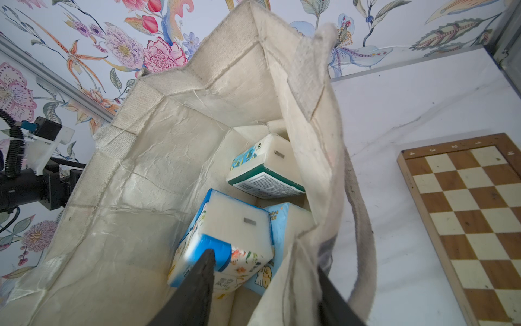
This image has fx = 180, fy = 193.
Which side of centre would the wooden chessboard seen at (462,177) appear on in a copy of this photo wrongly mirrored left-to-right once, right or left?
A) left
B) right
A
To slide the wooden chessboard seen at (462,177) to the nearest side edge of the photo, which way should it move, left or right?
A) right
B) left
A
